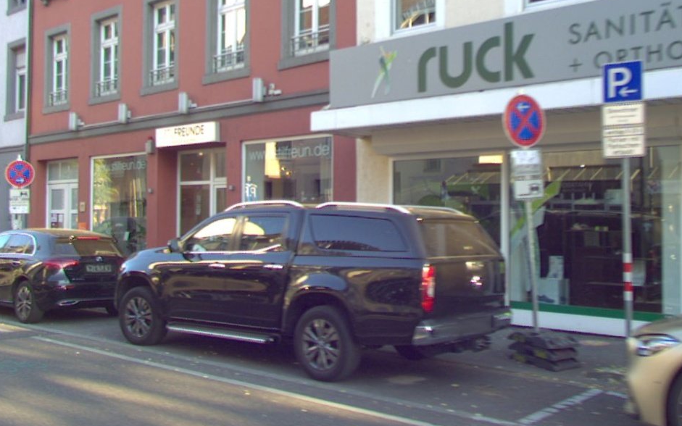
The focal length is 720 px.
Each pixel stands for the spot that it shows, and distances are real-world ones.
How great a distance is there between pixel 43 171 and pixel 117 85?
14.4 ft

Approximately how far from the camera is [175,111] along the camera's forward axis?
617 inches

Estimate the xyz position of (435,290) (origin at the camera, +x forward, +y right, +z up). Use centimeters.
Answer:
(658, 86, -69)

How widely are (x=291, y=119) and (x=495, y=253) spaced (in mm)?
6654

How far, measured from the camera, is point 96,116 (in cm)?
1783

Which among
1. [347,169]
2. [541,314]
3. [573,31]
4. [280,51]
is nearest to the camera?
[573,31]

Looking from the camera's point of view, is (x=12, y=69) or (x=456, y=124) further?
(x=12, y=69)

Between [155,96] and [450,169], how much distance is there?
23.5 ft

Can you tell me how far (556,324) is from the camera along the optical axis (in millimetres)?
9952

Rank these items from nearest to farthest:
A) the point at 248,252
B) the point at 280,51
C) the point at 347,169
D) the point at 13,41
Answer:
the point at 248,252
the point at 347,169
the point at 280,51
the point at 13,41

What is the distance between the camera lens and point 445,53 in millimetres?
9788

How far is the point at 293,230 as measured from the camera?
300 inches

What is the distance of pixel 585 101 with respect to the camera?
27.5 ft

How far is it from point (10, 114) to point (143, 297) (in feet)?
47.6

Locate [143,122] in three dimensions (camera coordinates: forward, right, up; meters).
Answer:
(16.47, -4.51, 2.00)

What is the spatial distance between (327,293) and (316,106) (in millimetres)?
6185

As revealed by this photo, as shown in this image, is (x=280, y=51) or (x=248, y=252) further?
(x=280, y=51)

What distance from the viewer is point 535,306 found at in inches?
394

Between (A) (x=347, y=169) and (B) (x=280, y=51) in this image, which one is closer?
(A) (x=347, y=169)

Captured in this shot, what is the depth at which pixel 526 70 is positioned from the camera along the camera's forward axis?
27.6 feet

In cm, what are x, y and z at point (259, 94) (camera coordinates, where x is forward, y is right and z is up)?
(1363, -155, 219)

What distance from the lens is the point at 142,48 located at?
16.6 meters

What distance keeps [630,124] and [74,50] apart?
50.0 ft
